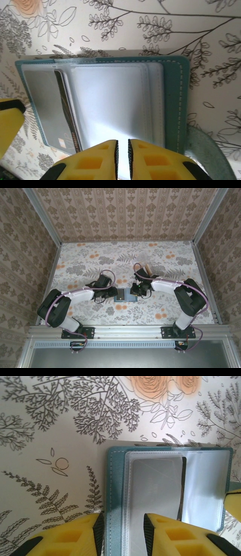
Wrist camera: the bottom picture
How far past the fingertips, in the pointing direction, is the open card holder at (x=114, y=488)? The approach depth from the fingertips to the open card holder at (x=114, y=488) is about 0.6 inches.
